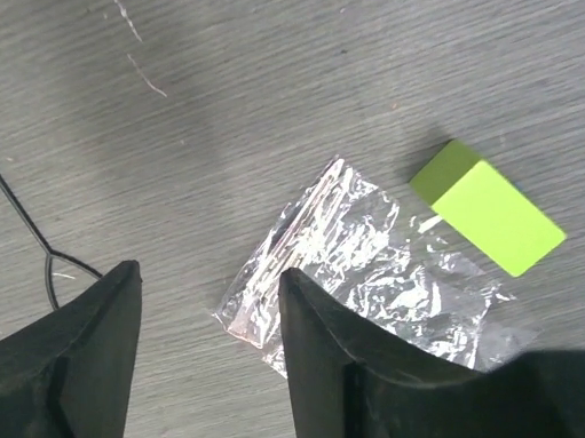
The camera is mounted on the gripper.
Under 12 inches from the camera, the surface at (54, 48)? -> yes
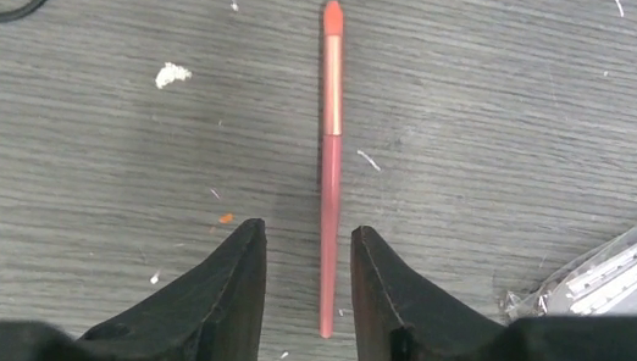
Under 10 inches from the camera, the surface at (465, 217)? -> yes
